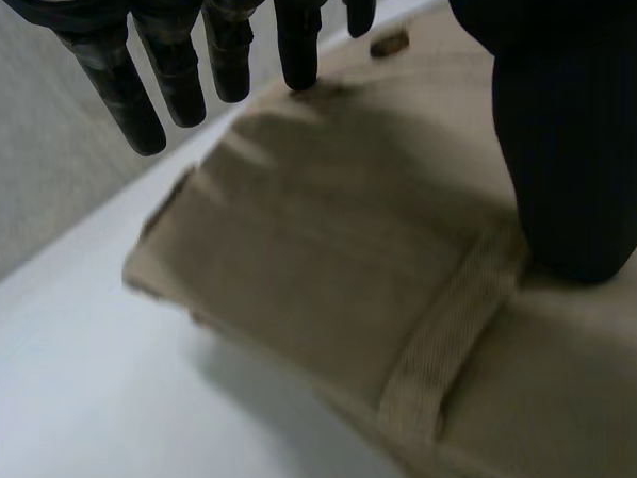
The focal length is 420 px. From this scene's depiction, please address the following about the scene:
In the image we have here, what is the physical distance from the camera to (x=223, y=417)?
0.623 feet

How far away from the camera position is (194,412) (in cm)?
19.9

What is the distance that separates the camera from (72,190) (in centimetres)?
57.3

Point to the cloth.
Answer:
[323, 265]

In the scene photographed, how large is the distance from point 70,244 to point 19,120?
6.71 inches

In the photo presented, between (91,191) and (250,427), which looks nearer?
(250,427)

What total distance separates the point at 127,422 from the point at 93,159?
0.474 m

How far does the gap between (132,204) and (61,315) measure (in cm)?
19.5

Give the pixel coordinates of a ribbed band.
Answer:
(451, 329)

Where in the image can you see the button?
(389, 43)

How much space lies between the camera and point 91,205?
0.590m

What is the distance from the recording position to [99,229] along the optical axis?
0.504 m

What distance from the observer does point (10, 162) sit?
52.5 centimetres

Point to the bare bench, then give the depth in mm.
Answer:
(100, 415), 226 mm

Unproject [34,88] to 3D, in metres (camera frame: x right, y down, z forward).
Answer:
(-0.360, -0.191, 0.525)

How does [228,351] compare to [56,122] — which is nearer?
[228,351]

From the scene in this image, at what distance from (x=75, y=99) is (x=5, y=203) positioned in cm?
16.3

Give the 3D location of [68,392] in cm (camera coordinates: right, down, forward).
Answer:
(-15.7, 9.7, 25.7)

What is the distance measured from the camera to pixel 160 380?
8.92 inches

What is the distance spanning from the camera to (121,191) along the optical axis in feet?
1.980

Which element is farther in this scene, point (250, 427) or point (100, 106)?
point (100, 106)
